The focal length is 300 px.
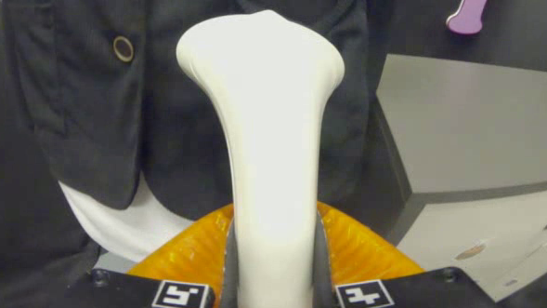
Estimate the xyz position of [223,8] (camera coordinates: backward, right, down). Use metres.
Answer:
(-0.194, -0.038, -0.120)

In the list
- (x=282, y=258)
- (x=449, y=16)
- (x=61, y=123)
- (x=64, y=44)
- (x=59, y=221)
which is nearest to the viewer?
(x=282, y=258)

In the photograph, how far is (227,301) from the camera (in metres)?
0.080

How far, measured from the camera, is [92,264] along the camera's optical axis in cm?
117.2

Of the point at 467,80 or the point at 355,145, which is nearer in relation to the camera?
the point at 355,145

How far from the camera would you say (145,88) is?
9.22 inches

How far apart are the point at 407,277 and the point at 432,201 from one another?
133mm

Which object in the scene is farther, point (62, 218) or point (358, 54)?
point (62, 218)

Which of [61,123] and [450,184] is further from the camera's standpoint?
[61,123]

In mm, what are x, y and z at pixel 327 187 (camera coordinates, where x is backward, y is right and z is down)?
(-292, 52, 39)

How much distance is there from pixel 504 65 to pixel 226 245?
38.09 inches

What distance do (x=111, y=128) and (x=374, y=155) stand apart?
0.811 ft

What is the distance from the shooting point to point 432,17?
23.75 inches

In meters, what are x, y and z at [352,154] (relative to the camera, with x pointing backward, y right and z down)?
(-0.279, 0.074, 0.002)

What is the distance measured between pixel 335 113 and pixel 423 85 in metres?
0.158

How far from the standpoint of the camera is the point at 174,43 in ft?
0.683

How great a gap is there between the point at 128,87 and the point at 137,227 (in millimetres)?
216

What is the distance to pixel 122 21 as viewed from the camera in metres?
0.197

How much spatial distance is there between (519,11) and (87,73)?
101.2 centimetres

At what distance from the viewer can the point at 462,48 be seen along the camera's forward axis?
66.6 cm

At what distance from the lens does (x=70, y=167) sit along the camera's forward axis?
28.9 cm

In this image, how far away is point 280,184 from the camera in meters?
0.126

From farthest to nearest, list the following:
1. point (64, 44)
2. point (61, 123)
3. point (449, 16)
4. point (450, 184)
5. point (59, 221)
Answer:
point (59, 221) > point (449, 16) > point (61, 123) > point (64, 44) > point (450, 184)
